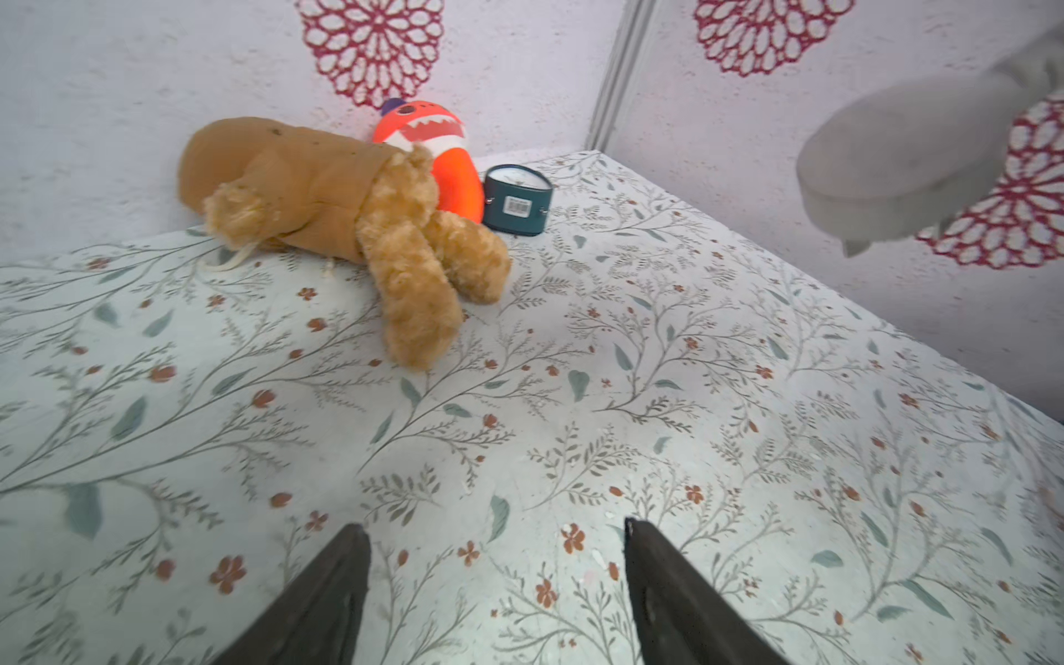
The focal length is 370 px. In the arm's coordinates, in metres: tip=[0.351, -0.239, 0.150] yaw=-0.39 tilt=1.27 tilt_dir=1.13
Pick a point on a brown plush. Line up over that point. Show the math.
Brown plush: pixel (334, 195)
Where the gripper would land: (460, 640)
Offset right in the image ≈ -0.123 m
Offset up in the image ≈ 0.232 m
Image right, in the arm's axes = (cos(yaw), sin(yaw)) = (cos(-0.39), sin(-0.39)) = (0.925, -0.380)
Image up, in the arm's axes = (-sin(yaw), cos(yaw)) = (0.380, 0.925)
Move = offset right * image right + offset up * image up = -0.123 * (0.925, -0.380) + 0.232 * (0.380, 0.925) = (-0.026, 0.261) m
Goal = tip + move = (0.351, -0.239) + (-0.026, 0.261) = (0.325, 0.022) m
Length of the move = sqrt((-0.026)^2 + 0.261^2) = 0.262 m
Lined up before moving (within 0.02 m)? 0.262 >= 0.02, so no
